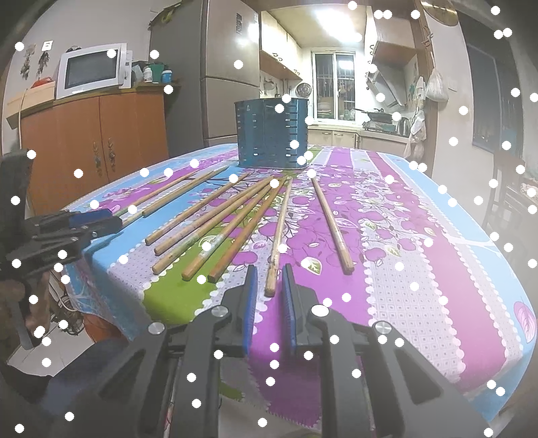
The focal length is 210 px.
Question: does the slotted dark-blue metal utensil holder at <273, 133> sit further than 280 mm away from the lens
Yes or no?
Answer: Yes.

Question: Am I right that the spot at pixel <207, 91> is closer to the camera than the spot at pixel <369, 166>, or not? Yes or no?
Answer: No.

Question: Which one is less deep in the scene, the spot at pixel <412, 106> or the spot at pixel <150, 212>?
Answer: spot at pixel <150, 212>

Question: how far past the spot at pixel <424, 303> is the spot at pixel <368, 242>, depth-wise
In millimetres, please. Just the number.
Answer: 66

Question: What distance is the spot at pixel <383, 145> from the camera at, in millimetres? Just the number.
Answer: 1442

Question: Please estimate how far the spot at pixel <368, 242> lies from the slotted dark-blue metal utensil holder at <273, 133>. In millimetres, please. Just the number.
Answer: 283

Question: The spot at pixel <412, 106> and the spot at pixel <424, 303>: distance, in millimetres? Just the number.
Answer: 2198

